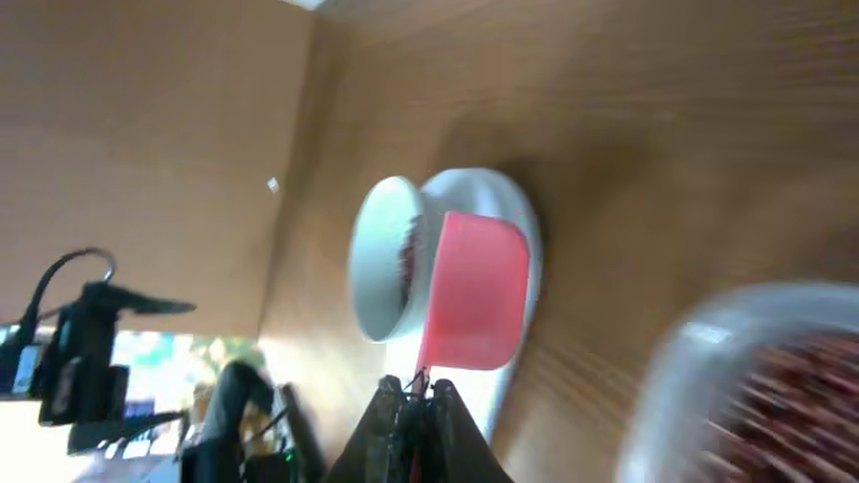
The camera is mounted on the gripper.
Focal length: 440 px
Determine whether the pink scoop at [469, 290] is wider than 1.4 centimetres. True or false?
True.

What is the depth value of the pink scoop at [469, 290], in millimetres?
117 millimetres, roughly.

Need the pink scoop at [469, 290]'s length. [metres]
That's around 0.042 metres.

